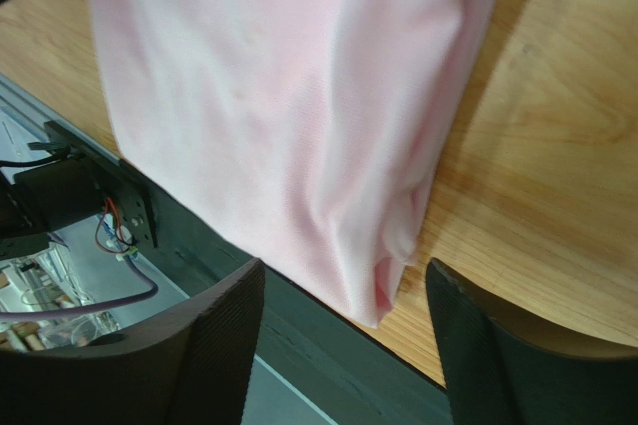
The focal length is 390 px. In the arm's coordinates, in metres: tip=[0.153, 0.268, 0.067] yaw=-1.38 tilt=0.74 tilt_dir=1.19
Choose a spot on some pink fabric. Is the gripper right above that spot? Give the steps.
Pink fabric: pixel (283, 100)
Where the gripper would land: (402, 218)
Gap right in the picture: about -0.070 m
Gap up in the picture: about 0.045 m
Picture right, in the arm's axes = (cos(yaw), sin(yaw)) = (cos(-1.38), sin(-1.38)) = (0.190, -0.982)
Picture up, in the arm's axes = (-sin(yaw), cos(yaw)) = (0.982, 0.190)
Move = gap right * picture right + gap up * picture up = -0.070 * (0.190, -0.982) + 0.045 * (0.982, 0.190) = (0.031, 0.077) m
Target = tip + move = (0.153, 0.268) + (0.031, 0.077) = (0.184, 0.345) m
Distance to move = sqrt(0.031^2 + 0.077^2) = 0.083 m
Lined up (within 0.02 m)? 0.083 >= 0.02, so no
